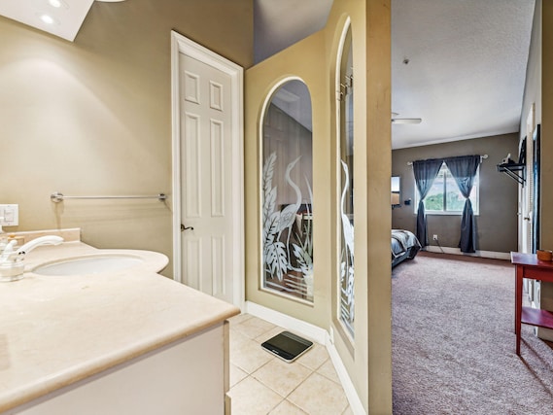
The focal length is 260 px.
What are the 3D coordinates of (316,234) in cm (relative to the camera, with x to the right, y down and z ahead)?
(33, 22, 211)

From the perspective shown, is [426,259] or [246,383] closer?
[246,383]

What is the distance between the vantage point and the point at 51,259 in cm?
121

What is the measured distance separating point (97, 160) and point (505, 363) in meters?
3.14

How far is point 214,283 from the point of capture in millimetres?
2465

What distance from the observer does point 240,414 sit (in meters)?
1.39

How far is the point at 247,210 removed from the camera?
8.63ft

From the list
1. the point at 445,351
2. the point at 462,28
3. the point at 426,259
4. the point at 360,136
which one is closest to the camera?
the point at 360,136

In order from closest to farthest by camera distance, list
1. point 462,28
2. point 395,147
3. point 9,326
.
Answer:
point 9,326
point 462,28
point 395,147

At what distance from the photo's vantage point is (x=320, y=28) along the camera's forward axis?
2.76 metres

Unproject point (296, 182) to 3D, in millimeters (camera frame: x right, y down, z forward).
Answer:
(188, -224, 2277)

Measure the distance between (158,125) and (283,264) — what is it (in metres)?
1.57

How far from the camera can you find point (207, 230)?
7.96 feet

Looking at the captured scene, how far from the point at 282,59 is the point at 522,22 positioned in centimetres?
235

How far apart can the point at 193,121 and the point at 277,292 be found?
173 cm

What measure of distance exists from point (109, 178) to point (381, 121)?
175 centimetres

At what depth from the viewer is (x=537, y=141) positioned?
2166 millimetres

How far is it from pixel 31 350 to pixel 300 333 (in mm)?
1994

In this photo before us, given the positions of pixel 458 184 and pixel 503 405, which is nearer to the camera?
pixel 503 405

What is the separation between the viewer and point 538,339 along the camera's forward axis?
2.02 m

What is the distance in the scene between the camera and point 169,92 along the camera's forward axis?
2100 mm

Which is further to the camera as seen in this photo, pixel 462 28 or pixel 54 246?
pixel 462 28

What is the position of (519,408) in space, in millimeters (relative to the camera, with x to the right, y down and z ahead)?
(1355, 1119, 1370)
